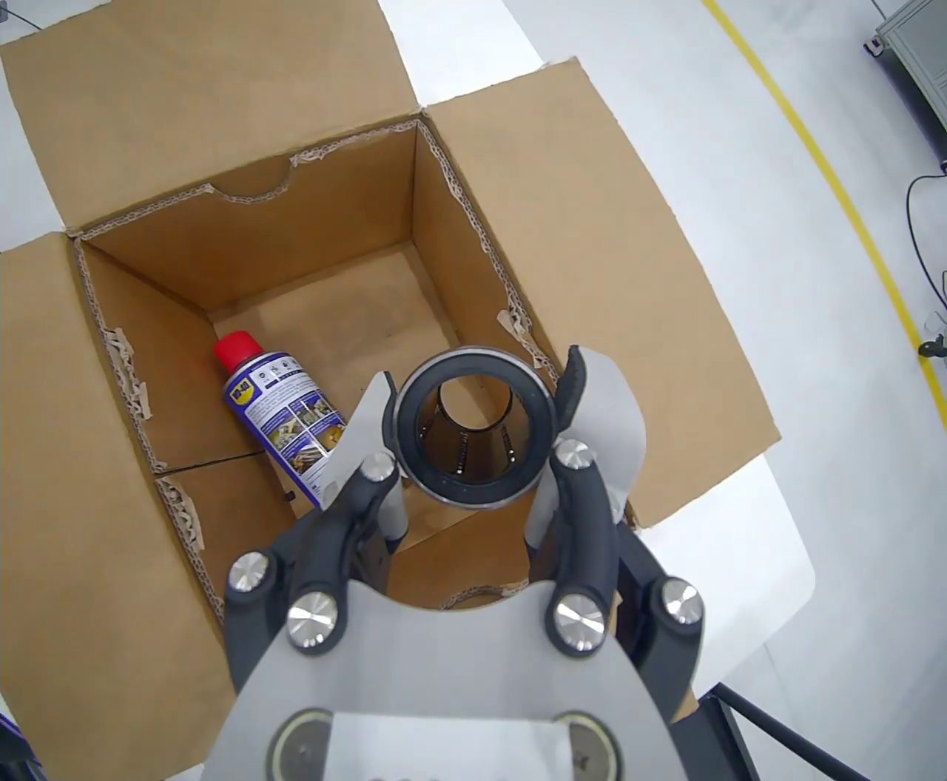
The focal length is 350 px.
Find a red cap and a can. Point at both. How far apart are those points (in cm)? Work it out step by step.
Red cap: at (238, 345), depth ≈ 29.6 cm
Can: at (271, 394), depth ≈ 27.7 cm
Difference in the image plane ≈ 5.6 cm
Depth difference = 29.6 − 27.7 = 1.9 cm
Straight-line distance = √(difference in the image plane² + depth difference²) = √(5.6² + 1.9²) = 5.9 cm
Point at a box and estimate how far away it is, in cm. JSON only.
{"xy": [261, 174], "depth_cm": 21.5}
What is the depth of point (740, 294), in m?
1.23
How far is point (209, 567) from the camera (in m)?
0.18
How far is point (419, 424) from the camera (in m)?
0.11
